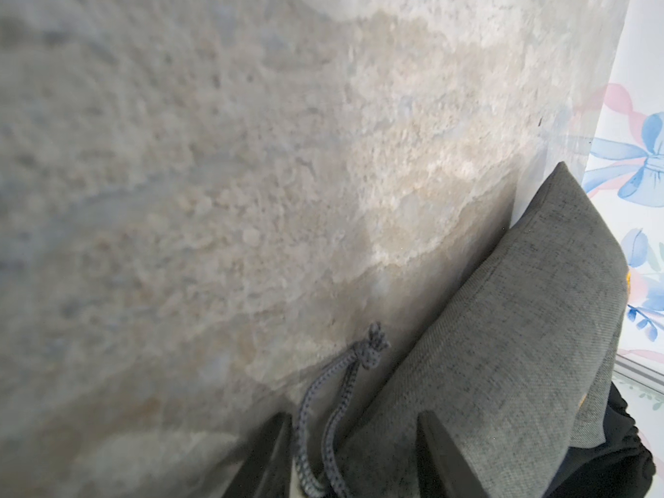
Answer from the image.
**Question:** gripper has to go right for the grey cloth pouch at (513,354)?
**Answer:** Yes.

